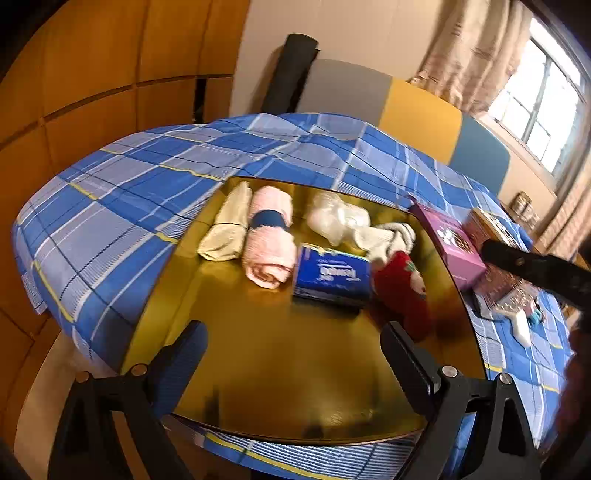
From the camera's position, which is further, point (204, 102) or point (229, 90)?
point (229, 90)

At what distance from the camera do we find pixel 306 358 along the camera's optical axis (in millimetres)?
181

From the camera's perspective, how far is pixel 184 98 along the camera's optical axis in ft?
2.549

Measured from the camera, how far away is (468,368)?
149mm

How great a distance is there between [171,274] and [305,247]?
131 mm

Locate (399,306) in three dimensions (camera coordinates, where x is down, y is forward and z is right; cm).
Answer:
(4.9, 20.8, 10.7)

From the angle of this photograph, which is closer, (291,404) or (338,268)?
(291,404)

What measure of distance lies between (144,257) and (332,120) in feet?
2.566

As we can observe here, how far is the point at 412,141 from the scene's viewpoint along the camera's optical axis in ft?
2.735

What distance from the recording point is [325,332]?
0.662ft

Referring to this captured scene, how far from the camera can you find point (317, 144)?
571 mm

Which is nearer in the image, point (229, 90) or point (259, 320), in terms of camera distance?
point (259, 320)

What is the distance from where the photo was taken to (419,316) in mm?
197

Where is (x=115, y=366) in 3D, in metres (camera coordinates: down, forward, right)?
(0.094, 0.133, -0.154)

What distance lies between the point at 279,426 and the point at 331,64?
4.032ft

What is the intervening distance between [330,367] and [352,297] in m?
0.068

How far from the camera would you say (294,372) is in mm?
169

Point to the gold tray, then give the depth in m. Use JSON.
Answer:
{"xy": [280, 362], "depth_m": 0.174}
